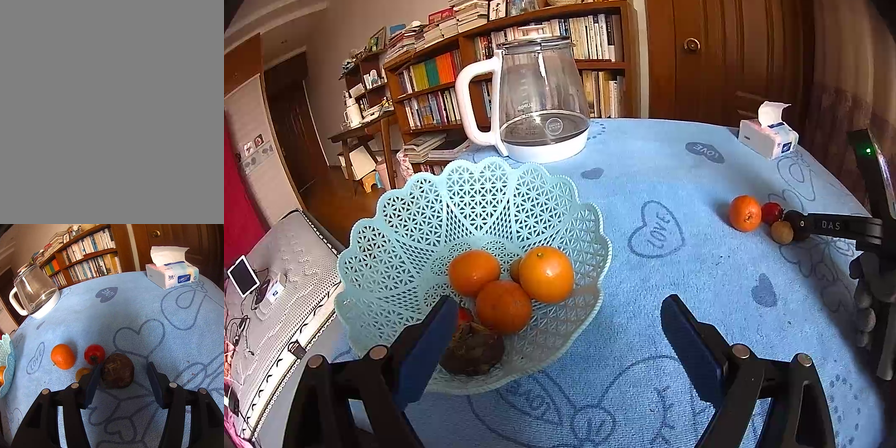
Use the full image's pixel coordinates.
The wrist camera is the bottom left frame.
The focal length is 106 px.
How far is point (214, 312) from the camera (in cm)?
14.8
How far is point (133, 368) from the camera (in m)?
0.114
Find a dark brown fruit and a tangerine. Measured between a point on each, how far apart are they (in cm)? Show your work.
Dark brown fruit: pixel (119, 371), depth ≈ 10.7 cm
Tangerine: pixel (63, 356), depth ≈ 12.3 cm
Difference in the image plane ≈ 7.7 cm
Depth difference = 12.3 − 10.7 = 1.6 cm
Straight-line distance = √(difference in the image plane² + depth difference²) = √(7.7² + 1.6²) = 7.9 cm
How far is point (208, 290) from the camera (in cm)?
19.1
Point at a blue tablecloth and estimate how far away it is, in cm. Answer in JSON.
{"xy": [185, 344], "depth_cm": 12.7}
